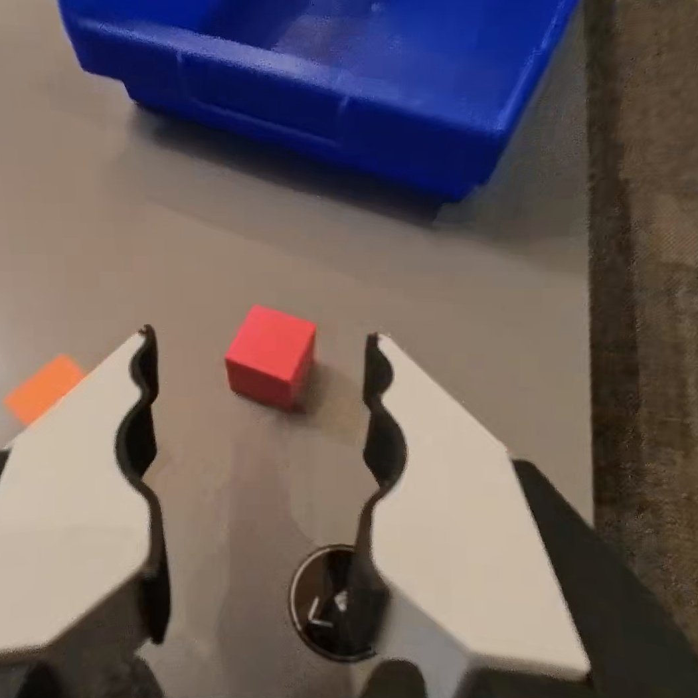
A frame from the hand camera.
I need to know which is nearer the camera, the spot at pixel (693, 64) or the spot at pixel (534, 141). the spot at pixel (534, 141)
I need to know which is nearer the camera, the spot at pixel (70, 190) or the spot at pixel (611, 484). the spot at pixel (70, 190)
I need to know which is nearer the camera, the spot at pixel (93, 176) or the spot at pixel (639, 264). the spot at pixel (93, 176)
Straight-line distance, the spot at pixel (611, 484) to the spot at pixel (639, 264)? 45.8 centimetres
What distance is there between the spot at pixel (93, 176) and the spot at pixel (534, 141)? 22.0 centimetres
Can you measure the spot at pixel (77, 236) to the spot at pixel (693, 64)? 165.0 centimetres
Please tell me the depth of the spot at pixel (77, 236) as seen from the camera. 23.7 centimetres
